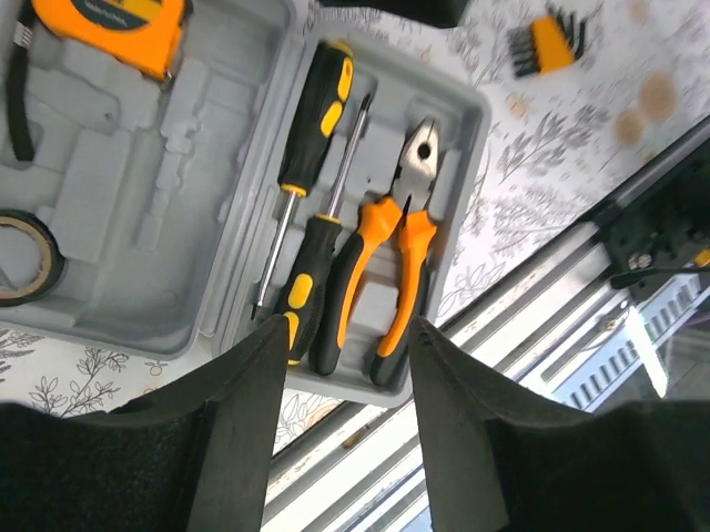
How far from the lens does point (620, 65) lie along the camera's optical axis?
1.072 ft

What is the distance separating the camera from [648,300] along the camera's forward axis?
1.143 ft

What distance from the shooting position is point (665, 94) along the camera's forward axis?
344mm

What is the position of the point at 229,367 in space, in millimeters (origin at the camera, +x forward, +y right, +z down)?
(97, -29, 22)

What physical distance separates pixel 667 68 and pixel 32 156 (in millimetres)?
441

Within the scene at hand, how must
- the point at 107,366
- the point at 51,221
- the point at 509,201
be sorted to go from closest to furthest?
the point at 51,221, the point at 107,366, the point at 509,201

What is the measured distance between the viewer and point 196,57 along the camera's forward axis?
22.5cm

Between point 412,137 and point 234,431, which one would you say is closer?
point 234,431

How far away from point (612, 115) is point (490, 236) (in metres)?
0.14

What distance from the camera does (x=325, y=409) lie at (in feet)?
0.88

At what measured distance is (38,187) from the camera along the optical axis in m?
0.20

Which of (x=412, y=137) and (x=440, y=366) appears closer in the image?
(x=440, y=366)

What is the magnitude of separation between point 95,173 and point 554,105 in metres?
0.30

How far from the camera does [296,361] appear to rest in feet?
0.78

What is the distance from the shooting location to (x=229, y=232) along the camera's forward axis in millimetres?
221

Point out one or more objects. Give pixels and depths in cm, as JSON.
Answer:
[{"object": "orange tape measure", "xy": [111, 28], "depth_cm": 19.6}, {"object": "case", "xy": [122, 222], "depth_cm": 21.8}, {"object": "black tape roll", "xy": [22, 255], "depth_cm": 20.4}]

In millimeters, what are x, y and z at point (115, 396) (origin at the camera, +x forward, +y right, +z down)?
(230, -130, 67)

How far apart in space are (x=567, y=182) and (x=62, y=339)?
332 mm
